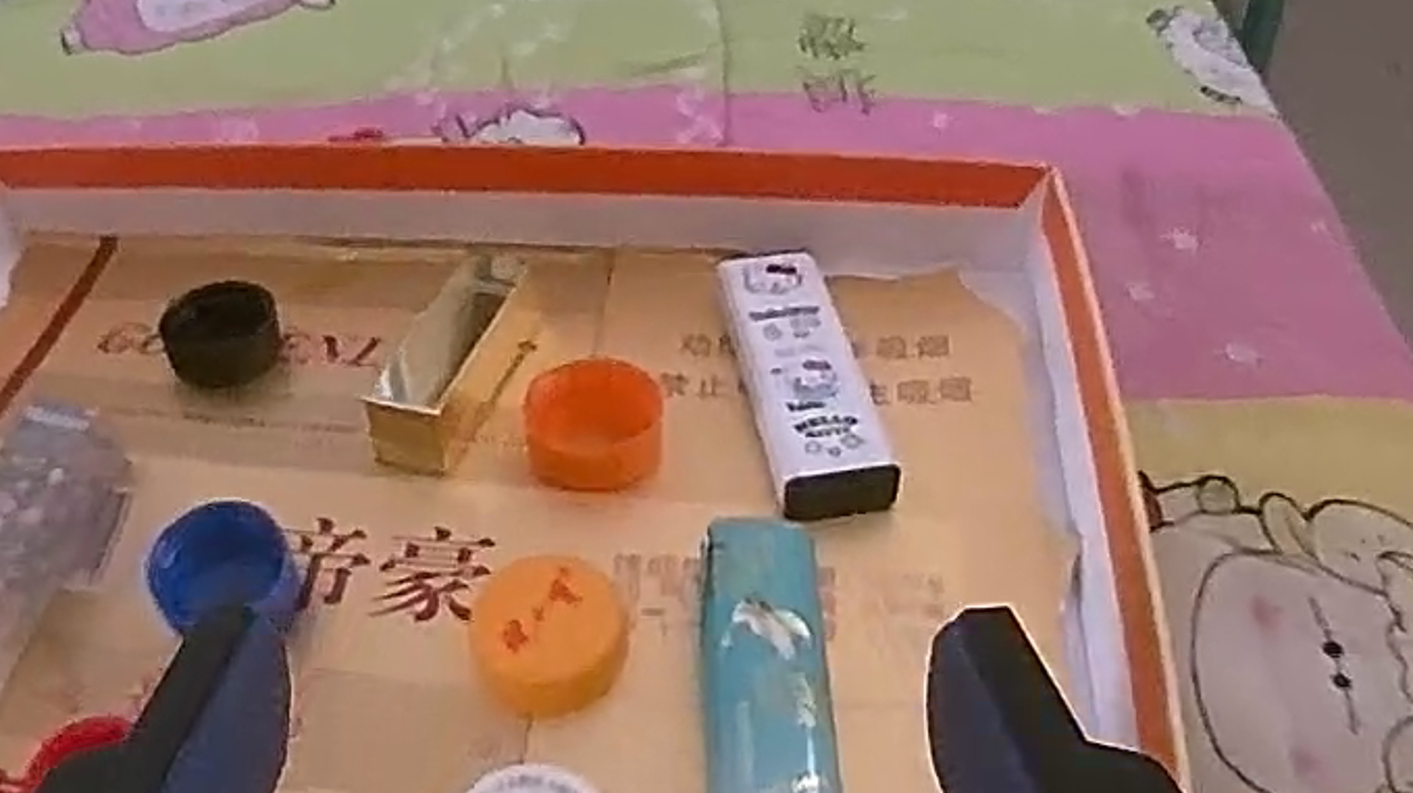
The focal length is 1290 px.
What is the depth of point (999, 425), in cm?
28.0
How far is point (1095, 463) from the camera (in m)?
0.249
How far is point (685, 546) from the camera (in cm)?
25.9
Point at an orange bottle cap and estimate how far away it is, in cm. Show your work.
Location: (554, 621)
Opposite edges: (549, 556), (549, 717)
Size in pixels = 717 - 556 = 161 px
Physical size ≈ 3.1 cm
Distance from the camera = focal length × physical size / size in pixels = 1290 × 3.1 / 161 = 24.8 cm
